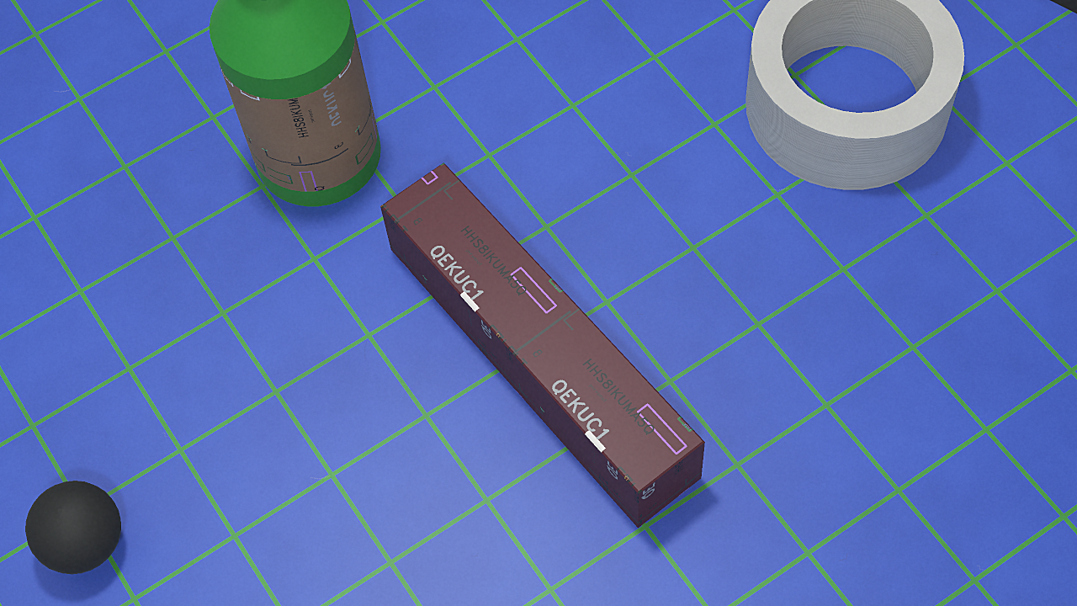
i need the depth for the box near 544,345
0.797 m
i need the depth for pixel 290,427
0.832 m
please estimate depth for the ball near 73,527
0.770 m
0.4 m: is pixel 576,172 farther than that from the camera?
yes
